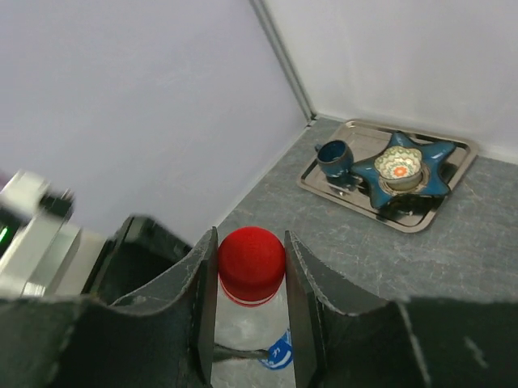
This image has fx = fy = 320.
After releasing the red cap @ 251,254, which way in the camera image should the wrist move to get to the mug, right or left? Right.
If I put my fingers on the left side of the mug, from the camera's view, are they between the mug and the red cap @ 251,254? Yes.
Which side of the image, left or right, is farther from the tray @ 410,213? Left.
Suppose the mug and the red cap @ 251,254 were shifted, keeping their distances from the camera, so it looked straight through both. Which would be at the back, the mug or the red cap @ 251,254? The mug.
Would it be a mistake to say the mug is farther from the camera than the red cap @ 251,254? No.
